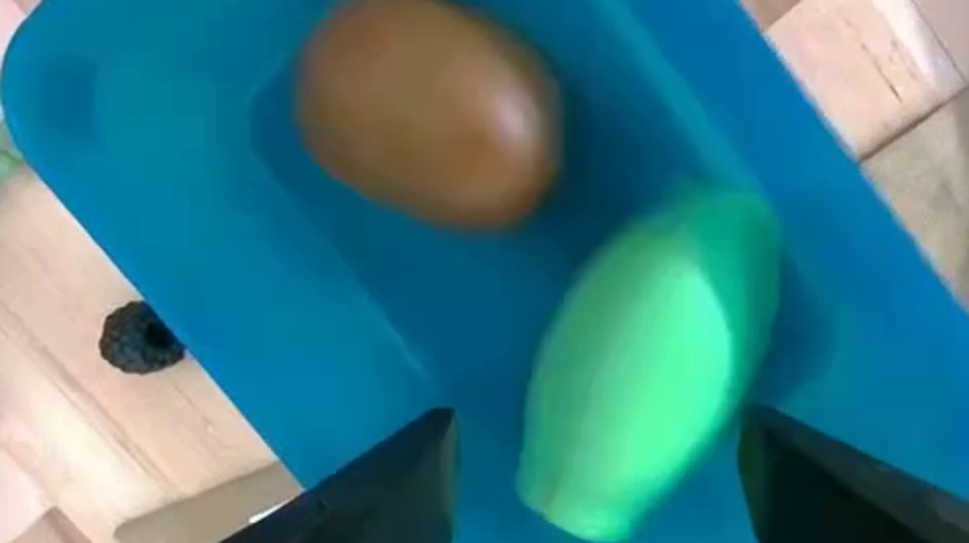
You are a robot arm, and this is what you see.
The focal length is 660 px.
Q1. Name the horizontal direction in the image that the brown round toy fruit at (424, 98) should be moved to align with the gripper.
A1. right

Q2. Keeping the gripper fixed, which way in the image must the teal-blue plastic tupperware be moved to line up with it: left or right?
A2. right

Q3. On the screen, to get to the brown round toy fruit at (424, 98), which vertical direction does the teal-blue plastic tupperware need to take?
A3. up

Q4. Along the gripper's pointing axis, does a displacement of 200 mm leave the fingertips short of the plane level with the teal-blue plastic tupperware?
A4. nope

